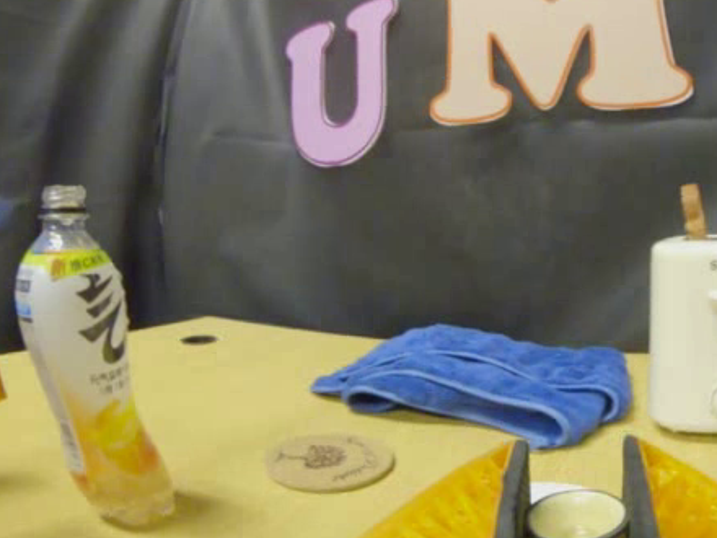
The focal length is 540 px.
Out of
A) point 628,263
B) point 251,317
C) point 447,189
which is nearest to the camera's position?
point 628,263

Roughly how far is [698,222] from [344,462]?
14.92 inches

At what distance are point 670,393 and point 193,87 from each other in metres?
1.153

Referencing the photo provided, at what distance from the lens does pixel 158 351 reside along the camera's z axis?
0.777 meters

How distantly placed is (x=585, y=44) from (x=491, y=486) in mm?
714

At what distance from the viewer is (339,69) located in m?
0.929

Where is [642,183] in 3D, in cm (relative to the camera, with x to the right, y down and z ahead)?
(37.6, -13.2, 61.5)

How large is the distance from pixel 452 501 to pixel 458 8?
32.53 inches

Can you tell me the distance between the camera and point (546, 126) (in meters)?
0.687

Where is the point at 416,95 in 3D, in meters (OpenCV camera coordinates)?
(0.080, -0.318, 0.815)

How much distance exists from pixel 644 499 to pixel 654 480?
0.012 m

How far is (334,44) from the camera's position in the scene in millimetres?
935

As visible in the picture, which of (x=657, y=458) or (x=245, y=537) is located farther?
(x=245, y=537)

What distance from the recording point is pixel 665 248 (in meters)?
0.348

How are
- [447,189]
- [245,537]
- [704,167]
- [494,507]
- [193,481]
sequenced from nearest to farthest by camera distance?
[494,507], [245,537], [193,481], [704,167], [447,189]

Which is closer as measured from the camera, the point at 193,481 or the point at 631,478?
the point at 631,478

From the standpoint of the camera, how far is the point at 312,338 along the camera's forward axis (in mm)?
866

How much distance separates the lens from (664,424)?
352mm

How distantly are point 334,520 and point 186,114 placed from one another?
1.060 meters

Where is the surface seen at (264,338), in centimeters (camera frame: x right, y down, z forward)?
(-16.5, 13.0, 88.0)

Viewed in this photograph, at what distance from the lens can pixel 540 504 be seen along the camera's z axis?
119 millimetres

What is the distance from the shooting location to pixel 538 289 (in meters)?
0.740
